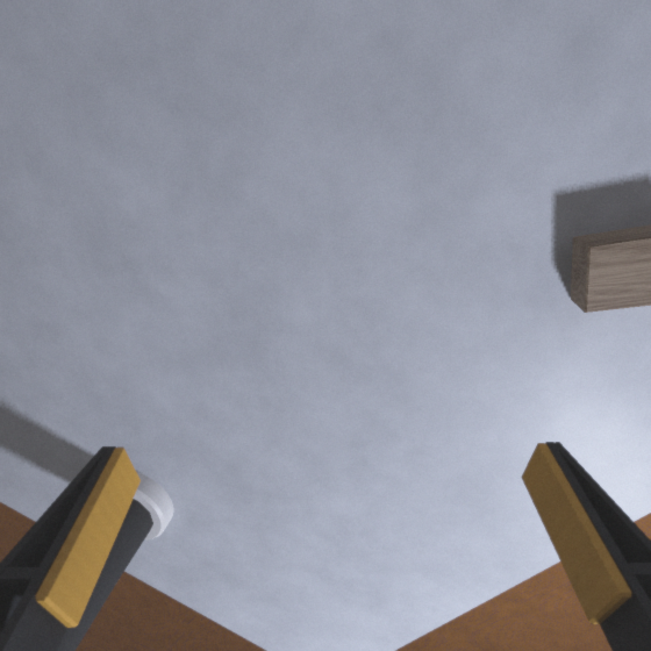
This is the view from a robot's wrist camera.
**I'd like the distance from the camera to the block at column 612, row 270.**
Its depth is about 8.3 inches.

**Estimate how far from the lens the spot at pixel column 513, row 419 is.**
Depth: 11.5 inches.

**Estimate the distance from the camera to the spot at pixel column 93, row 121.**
The camera is 10.0 inches from the spot at pixel column 93, row 121.

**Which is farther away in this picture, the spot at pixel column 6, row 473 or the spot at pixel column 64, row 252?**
It's the spot at pixel column 6, row 473.

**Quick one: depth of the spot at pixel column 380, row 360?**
Looks like 11.5 inches.

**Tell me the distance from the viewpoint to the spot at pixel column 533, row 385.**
I'd say 10.9 inches.

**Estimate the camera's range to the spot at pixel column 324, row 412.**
Depth: 12.7 inches.

